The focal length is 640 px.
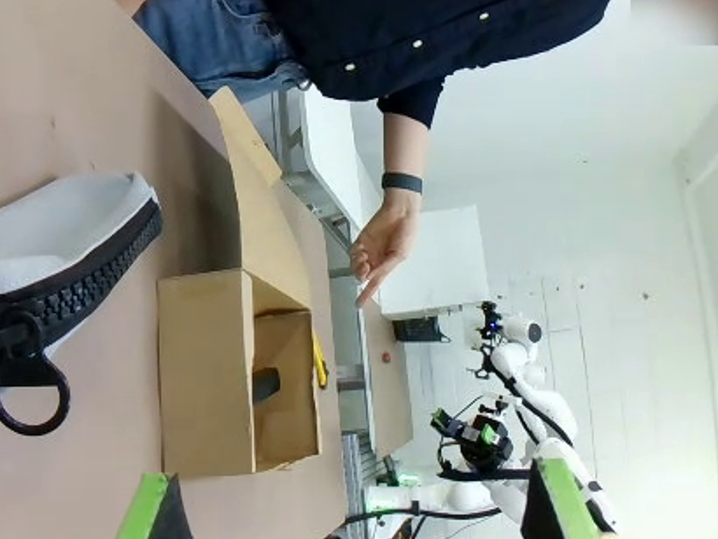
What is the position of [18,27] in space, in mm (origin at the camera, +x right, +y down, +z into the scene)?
(-240, -176, 385)

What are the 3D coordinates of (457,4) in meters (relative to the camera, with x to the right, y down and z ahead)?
(0.121, -0.314, 0.703)

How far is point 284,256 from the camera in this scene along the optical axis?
687 mm

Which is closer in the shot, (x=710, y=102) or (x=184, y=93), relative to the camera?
(x=184, y=93)

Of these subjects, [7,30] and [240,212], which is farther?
[240,212]

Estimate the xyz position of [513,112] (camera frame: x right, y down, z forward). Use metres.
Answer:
(0.738, -0.739, 2.882)

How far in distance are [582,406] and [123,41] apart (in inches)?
127.73

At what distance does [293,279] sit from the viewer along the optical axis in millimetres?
702

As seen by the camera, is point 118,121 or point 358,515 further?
point 358,515

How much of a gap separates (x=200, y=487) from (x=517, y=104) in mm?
2602

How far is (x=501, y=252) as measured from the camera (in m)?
3.496

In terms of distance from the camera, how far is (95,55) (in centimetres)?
49.2

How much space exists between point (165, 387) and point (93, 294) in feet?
0.832

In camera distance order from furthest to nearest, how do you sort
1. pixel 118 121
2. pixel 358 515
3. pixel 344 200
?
pixel 358 515 → pixel 344 200 → pixel 118 121

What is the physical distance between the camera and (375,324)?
2.364 meters

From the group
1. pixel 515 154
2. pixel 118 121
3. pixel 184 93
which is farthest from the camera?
pixel 515 154

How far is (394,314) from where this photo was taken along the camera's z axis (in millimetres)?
2515

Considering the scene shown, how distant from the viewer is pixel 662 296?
129.98 inches

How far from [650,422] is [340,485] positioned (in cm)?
269.4

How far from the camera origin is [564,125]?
9.824 feet

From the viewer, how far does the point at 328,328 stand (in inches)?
47.38

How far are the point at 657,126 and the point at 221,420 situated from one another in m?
3.091

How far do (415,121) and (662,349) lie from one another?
2914 millimetres
